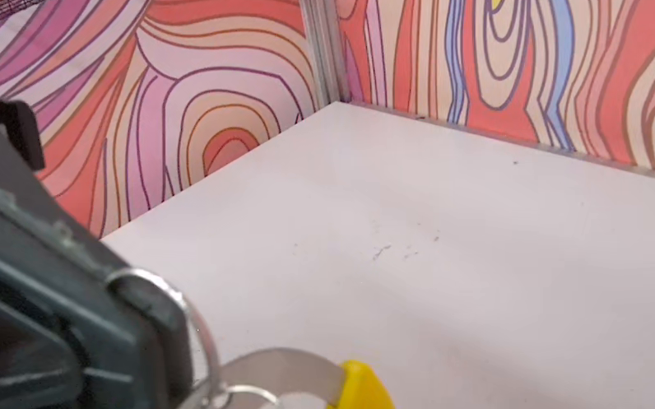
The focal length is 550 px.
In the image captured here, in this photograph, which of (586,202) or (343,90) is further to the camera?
(343,90)

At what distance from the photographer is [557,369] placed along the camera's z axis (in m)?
0.38

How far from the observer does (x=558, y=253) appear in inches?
18.62

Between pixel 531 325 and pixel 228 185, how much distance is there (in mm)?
406

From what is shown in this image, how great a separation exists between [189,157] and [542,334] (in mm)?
517

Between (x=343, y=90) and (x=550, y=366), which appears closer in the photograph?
(x=550, y=366)

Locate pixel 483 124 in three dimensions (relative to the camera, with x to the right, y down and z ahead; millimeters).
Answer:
(176, -83, 703)

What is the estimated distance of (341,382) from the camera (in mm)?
115

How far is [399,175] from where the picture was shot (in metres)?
0.63

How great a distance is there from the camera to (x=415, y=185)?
602mm

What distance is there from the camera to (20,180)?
9.5 cm

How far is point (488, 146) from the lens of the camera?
0.64 m

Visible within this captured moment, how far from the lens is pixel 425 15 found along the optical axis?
71.1cm

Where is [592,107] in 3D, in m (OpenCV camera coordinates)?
(0.249, -0.083, 0.598)

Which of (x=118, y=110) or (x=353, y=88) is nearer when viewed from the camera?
(x=118, y=110)

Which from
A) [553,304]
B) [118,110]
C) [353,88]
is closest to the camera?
[553,304]

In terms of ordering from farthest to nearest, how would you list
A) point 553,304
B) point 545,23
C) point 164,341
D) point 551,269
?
point 545,23 → point 551,269 → point 553,304 → point 164,341

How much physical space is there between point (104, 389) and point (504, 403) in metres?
0.33

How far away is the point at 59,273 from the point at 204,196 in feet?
2.04

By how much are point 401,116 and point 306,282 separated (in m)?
0.35

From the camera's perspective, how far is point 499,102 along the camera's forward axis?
0.68 m

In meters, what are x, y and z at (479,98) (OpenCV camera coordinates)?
(0.168, -0.110, 0.696)

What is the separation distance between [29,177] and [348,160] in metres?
0.59
